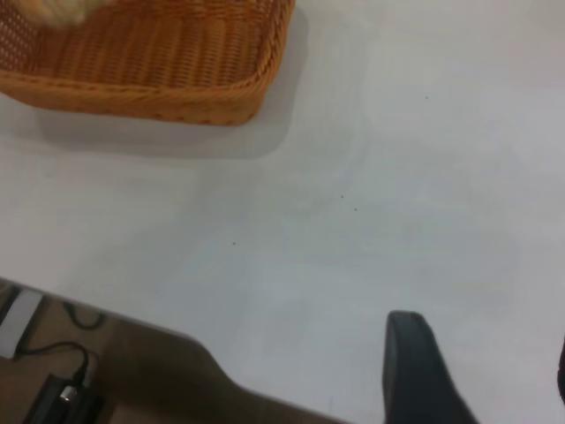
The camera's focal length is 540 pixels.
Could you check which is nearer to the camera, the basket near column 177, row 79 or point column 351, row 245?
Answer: point column 351, row 245
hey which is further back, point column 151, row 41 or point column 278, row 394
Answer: point column 151, row 41
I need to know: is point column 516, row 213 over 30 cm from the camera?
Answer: Yes.
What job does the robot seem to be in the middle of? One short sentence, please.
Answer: It seems to be moving things into or out of a basket on a table, though the exact task isn't clear.
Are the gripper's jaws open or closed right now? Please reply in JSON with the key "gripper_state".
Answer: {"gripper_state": "open"}
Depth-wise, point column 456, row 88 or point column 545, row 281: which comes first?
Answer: point column 545, row 281
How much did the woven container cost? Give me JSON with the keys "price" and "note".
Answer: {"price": null, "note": "The photo can't show what it cost, so I can't tell."}
